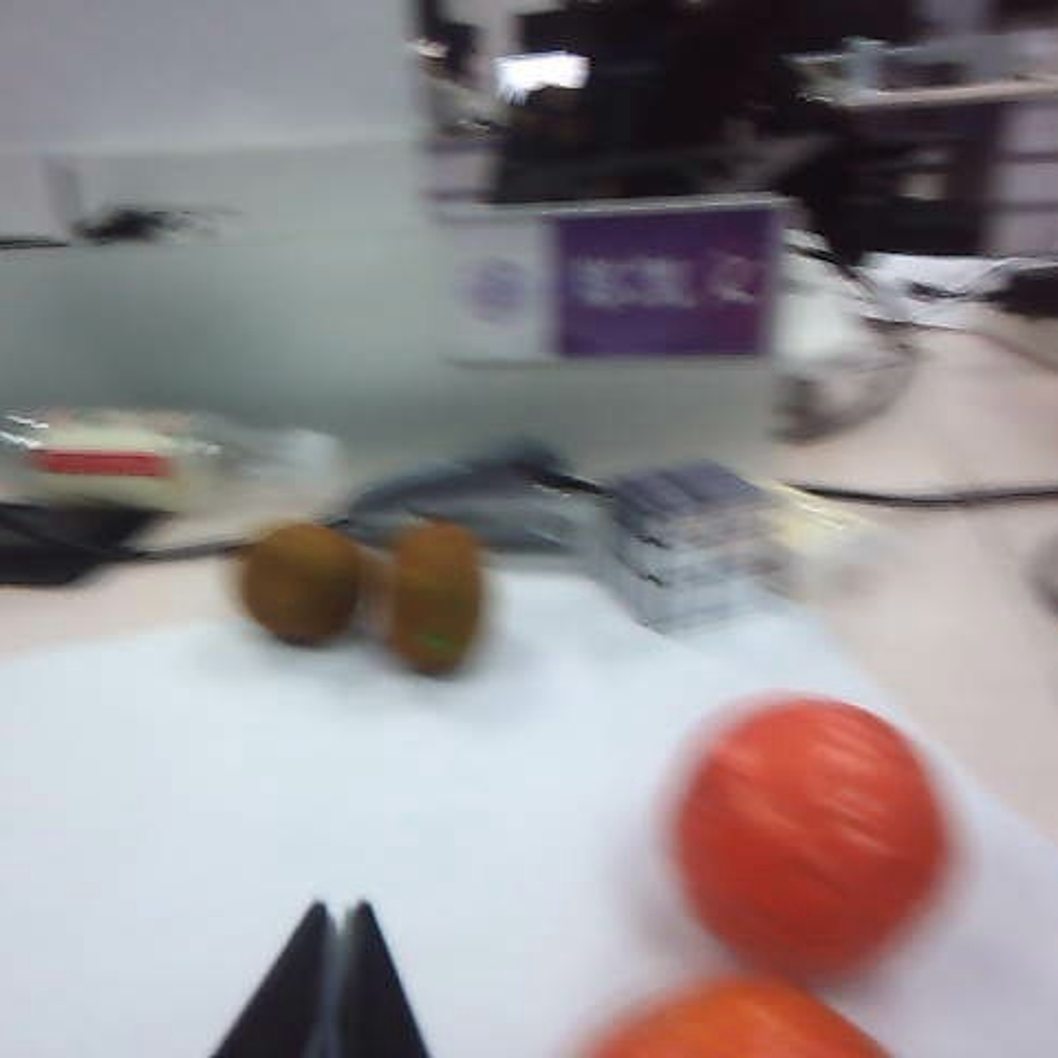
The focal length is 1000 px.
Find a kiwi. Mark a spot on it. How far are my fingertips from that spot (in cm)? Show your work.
Where the fingertips would meet: pixel (337, 915), depth ≈ 9.6 cm
Kiwi: pixel (298, 583), depth ≈ 45.9 cm
Forward = object depth − fingertip depth = 45.9 − 9.6 = 36.3 cm
Right of the fingertips ≈ -5.2 cm
Down from the fingertips ≈ -1.1 cm
Distance = √(forward² + right² + down²) = √(36.3² + (-5.2)² + (-1.1)²) = 36.7 cm
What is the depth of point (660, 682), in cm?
42.3
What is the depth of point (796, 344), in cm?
67.9
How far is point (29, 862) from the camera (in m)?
0.357
